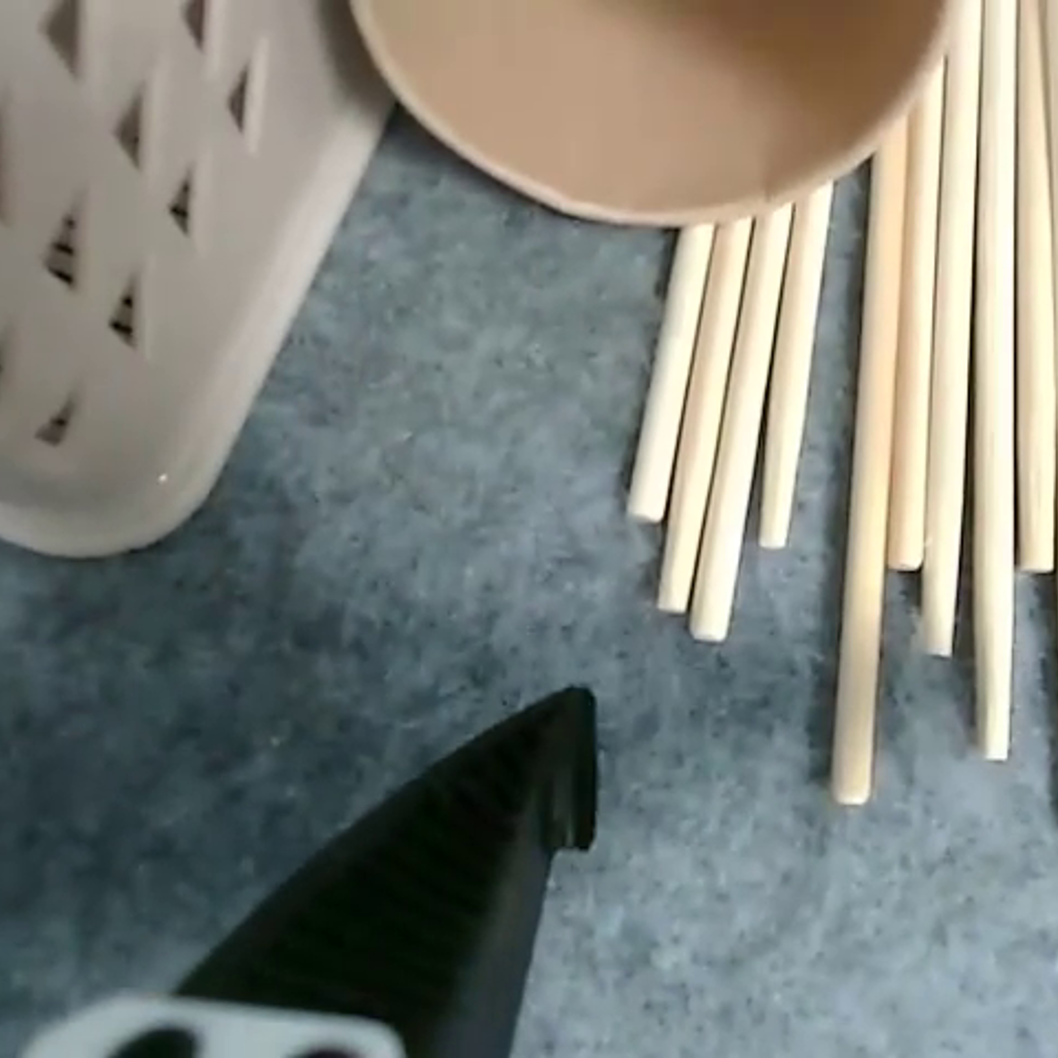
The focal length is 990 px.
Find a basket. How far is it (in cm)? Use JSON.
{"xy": [144, 164], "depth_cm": 11.1}
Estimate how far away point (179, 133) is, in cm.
11.5
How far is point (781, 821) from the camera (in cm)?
14.4
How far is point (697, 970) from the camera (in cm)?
13.8
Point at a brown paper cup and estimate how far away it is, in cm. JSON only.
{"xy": [629, 111], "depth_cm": 16.1}
